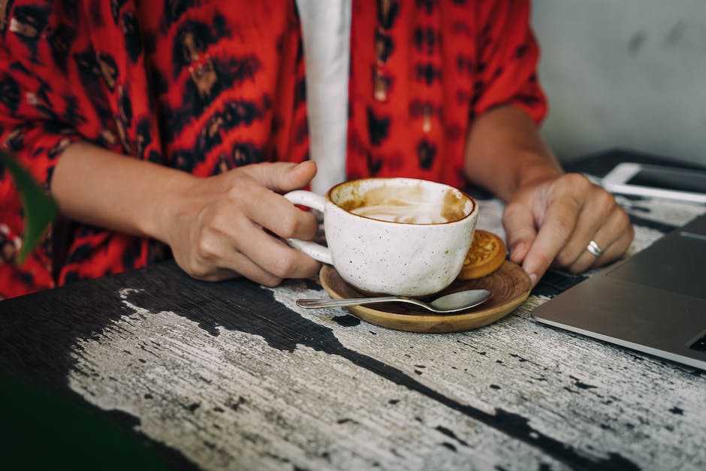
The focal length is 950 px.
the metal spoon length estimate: 13.1 centimeters
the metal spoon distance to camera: 64.2 centimeters
